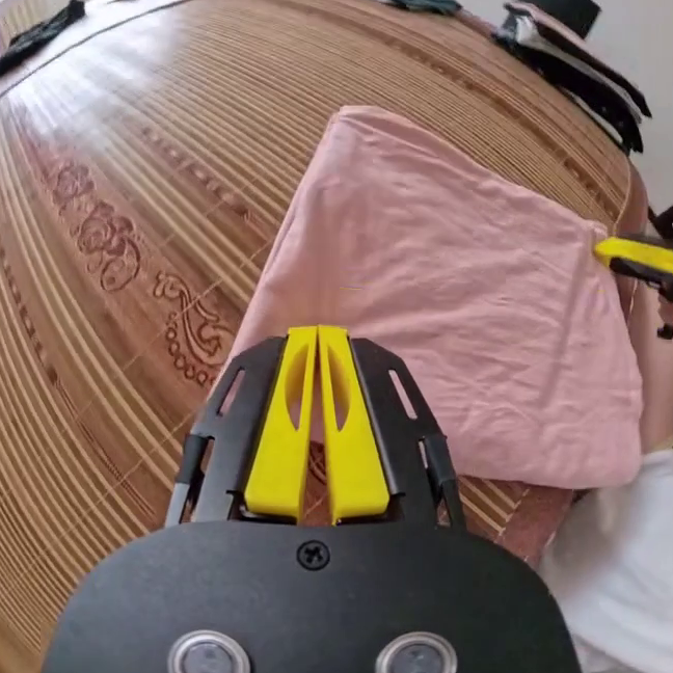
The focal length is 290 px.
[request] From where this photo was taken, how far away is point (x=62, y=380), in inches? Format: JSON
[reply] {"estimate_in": 7.9}
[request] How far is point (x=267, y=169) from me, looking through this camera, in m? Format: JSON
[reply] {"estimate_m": 0.292}
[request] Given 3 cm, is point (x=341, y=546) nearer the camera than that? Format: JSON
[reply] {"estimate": false}
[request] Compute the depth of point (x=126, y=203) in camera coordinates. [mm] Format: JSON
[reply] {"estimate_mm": 253}
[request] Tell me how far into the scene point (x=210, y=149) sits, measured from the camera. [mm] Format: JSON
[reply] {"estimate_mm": 288}
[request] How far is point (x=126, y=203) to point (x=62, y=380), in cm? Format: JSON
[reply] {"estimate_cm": 20.1}
